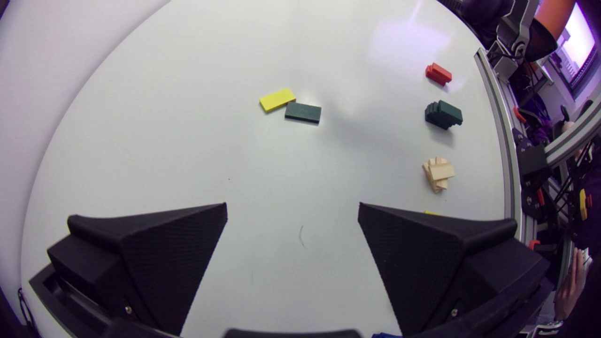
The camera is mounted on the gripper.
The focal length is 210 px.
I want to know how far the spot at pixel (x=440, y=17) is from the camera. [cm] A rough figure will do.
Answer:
about 45 centimetres
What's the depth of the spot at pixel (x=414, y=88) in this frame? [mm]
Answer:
about 289 millimetres
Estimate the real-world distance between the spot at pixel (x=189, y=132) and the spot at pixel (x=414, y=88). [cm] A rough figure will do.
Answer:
about 34 centimetres
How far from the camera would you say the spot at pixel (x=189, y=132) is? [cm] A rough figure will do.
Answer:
about 24 centimetres
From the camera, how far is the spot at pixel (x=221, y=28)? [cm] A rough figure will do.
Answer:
about 34 centimetres
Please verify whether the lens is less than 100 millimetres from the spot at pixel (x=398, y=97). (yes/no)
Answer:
no
